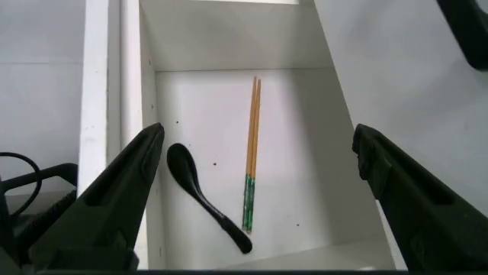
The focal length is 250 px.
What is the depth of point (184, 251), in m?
0.313
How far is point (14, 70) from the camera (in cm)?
74.3
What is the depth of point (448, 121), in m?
0.134
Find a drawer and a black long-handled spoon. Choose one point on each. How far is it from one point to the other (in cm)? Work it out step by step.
Drawer: at (177, 52), depth ≈ 34.8 cm
Black long-handled spoon: at (181, 166), depth ≈ 34.0 cm
Gap in the image plane ≈ 16.0 cm
Depth gap = 34.8 - 34.0 = 0.8 cm
Straight-line distance = √(gap in the image plane² + depth gap²) = √(16.0² + 0.8²) = 16.0 cm
